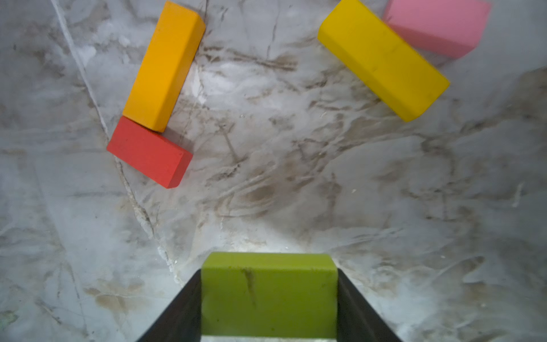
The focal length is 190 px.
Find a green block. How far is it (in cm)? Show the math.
Pixel: (268, 295)
Endpoints: (201, 294), (337, 296)
Size in the image = sqrt((337 - 201)^2 + (296 - 294)^2) = 136 px
True size ≈ 5.7 cm
Distance from the camera = focal length * true size / size in the image = 190 * 5.7 / 136 = 8.0 cm
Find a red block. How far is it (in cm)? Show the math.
Pixel: (137, 145)
Endpoints: (114, 131), (183, 174)
Size in the image = sqrt((183 - 114)^2 + (174 - 131)^2) = 81 px
True size ≈ 6.2 cm
Distance from the camera = focal length * true size / size in the image = 190 * 6.2 / 81 = 14.5 cm
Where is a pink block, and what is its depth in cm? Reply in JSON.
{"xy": [441, 26], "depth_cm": 12.6}
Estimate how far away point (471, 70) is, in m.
0.137
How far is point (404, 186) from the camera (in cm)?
14.2
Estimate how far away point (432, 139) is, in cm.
14.0
